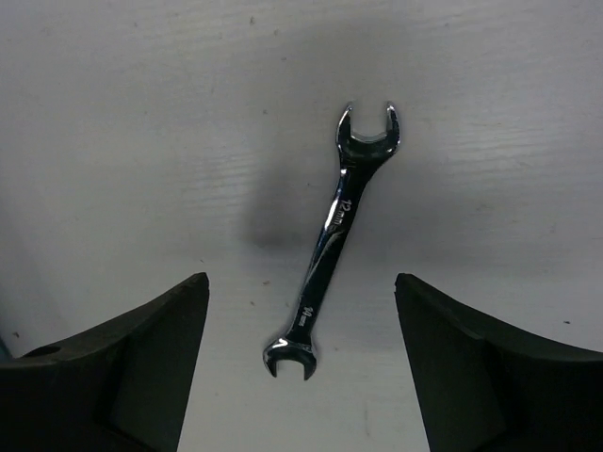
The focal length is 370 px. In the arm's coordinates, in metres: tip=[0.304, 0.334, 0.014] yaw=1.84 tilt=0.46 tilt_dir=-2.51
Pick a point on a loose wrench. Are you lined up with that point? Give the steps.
Loose wrench: at (332, 240)
Going straight down, the gripper lands at: (310, 259)
Error right in the picture ~ 0.009 m
Error up in the picture ~ 0.011 m
Picture right, in the arm's axes = (cos(yaw), sin(yaw)) = (cos(1.84), sin(1.84)) = (-0.266, 0.964)
Picture up, in the arm's axes = (-sin(yaw), cos(yaw)) = (-0.964, -0.266)
Move = error right * picture right + error up * picture up = 0.009 * (-0.266, 0.964) + 0.011 * (-0.964, -0.266) = (-0.013, 0.006) m
Target = tip + move = (0.304, 0.334) + (-0.013, 0.006) = (0.291, 0.340) m
Distance to move = sqrt((-0.013)**2 + 0.006**2) = 0.014 m
Lined up (within 0.02 m)? 0.014 < 0.02, so yes
